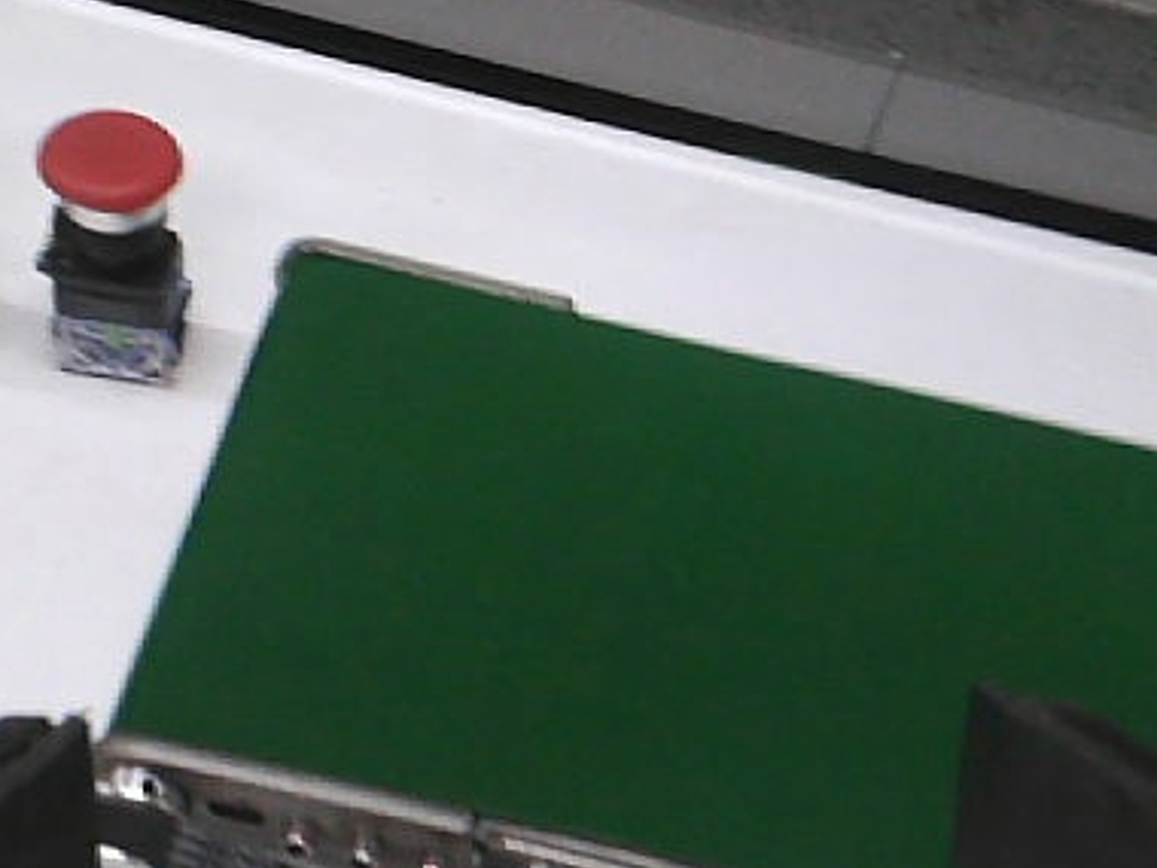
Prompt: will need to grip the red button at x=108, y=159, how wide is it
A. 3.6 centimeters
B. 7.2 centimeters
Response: A.

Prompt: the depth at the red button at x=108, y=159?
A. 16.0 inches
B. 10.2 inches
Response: A.

